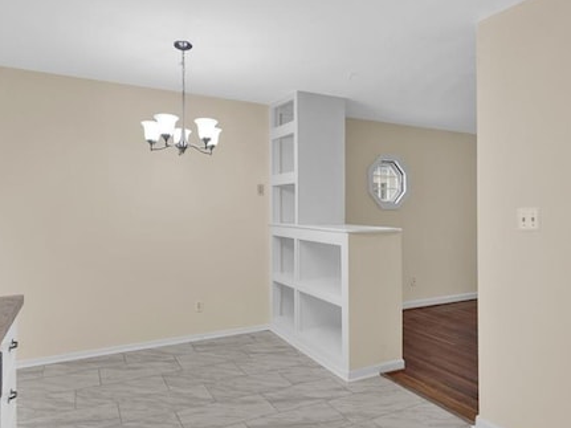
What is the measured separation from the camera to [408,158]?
575cm

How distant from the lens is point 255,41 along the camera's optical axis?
2.86m

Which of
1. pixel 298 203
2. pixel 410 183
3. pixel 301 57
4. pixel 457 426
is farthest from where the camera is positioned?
pixel 410 183

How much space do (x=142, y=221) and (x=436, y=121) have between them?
4011 mm

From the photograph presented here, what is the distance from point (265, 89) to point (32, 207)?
242 cm

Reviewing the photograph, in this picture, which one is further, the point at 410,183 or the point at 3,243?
the point at 410,183

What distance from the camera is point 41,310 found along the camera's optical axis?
3.46m

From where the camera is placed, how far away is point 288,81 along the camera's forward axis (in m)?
3.76

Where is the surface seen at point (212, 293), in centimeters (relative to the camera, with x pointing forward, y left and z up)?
(424, 78, -85)

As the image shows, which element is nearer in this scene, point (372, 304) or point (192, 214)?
point (372, 304)

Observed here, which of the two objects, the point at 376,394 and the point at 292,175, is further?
the point at 292,175

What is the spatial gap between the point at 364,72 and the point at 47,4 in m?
2.45

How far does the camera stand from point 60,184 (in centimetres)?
353

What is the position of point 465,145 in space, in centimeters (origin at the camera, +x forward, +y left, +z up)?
(623, -275, 105)

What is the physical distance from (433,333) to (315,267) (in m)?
1.56

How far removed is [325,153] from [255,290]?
1.71m

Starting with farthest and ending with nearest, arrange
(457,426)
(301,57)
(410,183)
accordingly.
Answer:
(410,183) > (301,57) > (457,426)

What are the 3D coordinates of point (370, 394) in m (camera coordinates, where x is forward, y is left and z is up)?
(3.02, -0.63, -1.35)

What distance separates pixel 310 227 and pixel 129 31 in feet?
7.29

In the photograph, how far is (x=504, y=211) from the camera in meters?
2.44

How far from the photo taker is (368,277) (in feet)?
11.2

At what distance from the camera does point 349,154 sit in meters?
5.29

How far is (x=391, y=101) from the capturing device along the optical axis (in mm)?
4490
